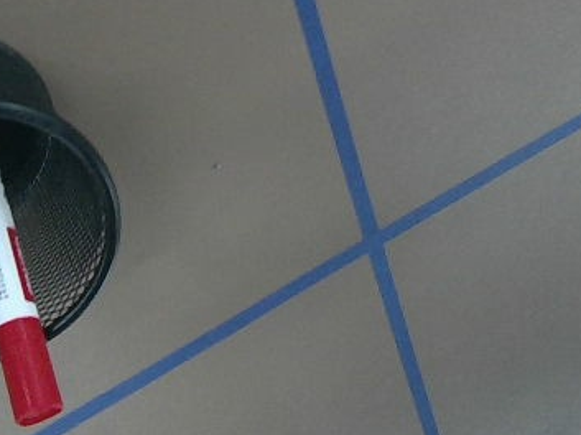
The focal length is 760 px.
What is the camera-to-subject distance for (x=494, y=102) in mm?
437

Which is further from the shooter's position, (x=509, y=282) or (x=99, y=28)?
(x=509, y=282)

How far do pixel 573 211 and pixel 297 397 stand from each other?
0.215 m

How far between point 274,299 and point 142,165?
0.119m

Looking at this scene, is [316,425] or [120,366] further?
[316,425]

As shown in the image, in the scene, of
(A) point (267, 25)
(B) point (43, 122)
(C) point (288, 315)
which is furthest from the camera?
(C) point (288, 315)

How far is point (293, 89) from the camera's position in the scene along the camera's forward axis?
379mm

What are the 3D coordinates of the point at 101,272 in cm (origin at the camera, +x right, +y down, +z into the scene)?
(-6.6, 1.9, 26.5)

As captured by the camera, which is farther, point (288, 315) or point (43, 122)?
point (288, 315)

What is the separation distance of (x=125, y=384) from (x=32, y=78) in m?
0.187

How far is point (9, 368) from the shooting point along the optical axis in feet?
0.782

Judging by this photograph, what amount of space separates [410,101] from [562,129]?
11.4cm

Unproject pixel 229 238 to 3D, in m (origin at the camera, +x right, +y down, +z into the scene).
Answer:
(-0.032, 0.011, 0.403)

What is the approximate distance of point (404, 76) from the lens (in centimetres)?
40.2

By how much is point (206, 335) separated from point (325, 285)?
7.5 centimetres

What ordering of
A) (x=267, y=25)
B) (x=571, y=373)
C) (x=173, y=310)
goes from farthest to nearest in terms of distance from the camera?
1. (x=571, y=373)
2. (x=173, y=310)
3. (x=267, y=25)

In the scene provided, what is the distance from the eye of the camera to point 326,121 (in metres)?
0.395

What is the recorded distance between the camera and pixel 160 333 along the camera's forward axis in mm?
411

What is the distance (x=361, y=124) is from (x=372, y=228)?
67 millimetres

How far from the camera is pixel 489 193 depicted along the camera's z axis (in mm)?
468

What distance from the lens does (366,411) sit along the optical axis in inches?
20.15

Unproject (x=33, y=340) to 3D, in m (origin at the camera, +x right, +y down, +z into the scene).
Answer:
(-0.083, 0.040, 0.243)

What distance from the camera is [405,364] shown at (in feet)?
1.668
